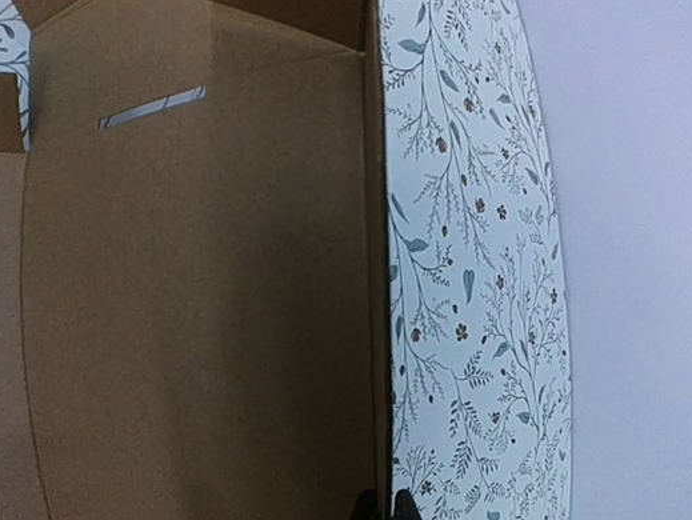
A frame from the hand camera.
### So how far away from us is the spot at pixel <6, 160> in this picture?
7.7 inches

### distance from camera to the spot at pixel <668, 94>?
16.3 inches

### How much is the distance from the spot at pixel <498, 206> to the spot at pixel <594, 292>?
7.7 inches

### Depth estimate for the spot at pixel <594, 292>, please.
20.3 inches

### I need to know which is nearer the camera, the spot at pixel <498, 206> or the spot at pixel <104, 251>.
the spot at pixel <104, 251>

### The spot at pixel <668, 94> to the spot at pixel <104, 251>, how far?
22.3 inches

